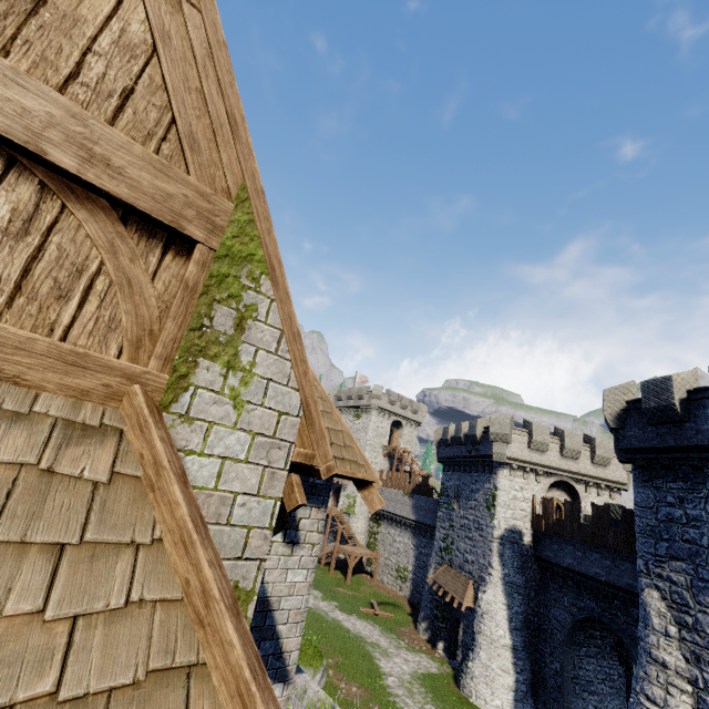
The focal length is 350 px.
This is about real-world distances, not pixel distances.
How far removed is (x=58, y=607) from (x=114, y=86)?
2.72 meters

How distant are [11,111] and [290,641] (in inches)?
266

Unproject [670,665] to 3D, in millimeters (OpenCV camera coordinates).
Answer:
(10929, 10738, 12250)

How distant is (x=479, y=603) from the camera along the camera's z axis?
2305 centimetres

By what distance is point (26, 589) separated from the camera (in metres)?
1.27

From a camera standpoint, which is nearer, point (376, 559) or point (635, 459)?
point (635, 459)

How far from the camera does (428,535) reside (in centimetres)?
3634

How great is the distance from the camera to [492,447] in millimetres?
25703

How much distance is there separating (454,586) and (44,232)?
31.0 m

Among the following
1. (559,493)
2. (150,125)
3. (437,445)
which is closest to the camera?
(150,125)

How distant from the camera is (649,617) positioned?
13.2 metres

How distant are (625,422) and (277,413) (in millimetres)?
18602

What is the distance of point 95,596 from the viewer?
4.50 feet

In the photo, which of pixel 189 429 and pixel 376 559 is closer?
pixel 189 429

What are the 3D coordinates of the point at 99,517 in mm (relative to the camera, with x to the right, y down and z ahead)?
(-1107, 709, 1537)

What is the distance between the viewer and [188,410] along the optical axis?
6.89 feet

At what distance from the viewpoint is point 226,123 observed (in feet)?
8.28

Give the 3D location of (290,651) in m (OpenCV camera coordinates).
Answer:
(-0.97, 4.55, 5.42)

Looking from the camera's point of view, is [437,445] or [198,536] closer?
[198,536]

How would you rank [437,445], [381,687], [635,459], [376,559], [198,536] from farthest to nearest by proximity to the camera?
1. [376,559]
2. [437,445]
3. [381,687]
4. [635,459]
5. [198,536]

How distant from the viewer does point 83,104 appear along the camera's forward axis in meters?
2.04

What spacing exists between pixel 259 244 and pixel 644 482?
741 inches

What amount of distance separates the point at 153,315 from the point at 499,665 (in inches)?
1108
